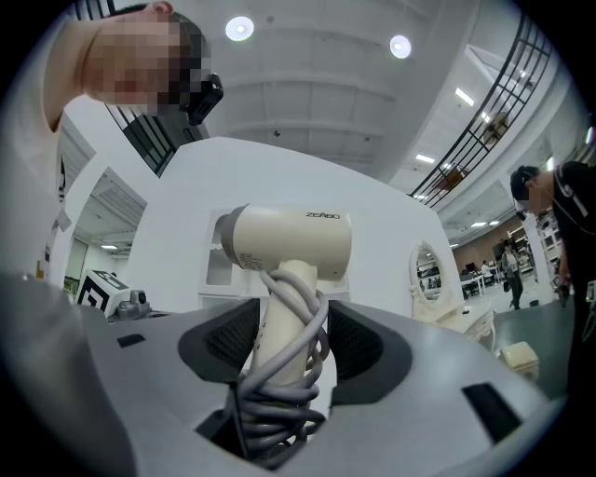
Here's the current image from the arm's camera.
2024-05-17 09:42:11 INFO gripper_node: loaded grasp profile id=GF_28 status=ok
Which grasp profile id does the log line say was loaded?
GF_28

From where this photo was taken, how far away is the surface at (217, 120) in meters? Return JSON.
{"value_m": 3.14}

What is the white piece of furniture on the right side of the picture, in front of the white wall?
It is a white dressing table with an oval mirror.

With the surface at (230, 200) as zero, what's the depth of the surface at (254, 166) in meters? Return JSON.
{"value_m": 0.24}

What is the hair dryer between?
The hair dryer is between the two black pads of the gripper.

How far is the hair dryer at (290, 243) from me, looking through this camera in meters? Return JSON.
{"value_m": 0.10}

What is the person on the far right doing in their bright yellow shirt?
The person on the far right is wearing a black shirt, not a bright yellow one, and is standing with their head bent down.

